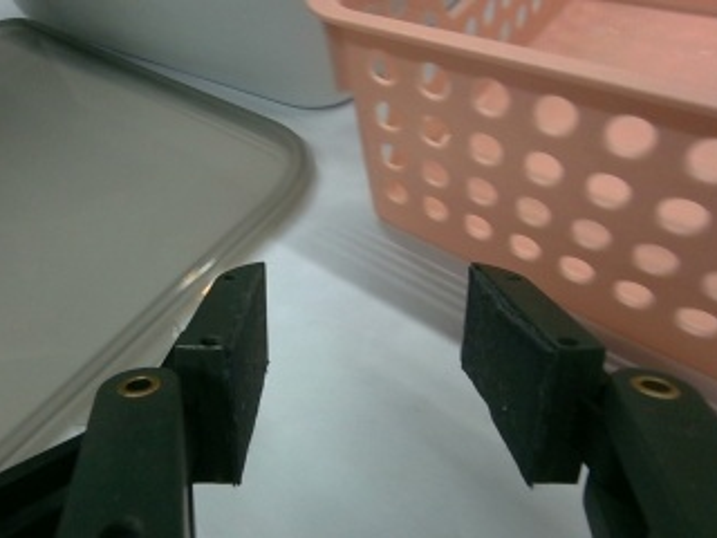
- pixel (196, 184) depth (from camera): 207 millimeters.
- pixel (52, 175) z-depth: 222 millimeters.
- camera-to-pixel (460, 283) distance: 165 millimeters.
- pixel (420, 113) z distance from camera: 129 millimeters.
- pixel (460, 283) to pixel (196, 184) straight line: 120 millimeters.
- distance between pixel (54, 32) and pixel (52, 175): 160 millimeters.
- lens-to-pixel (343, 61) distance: 133 millimeters.
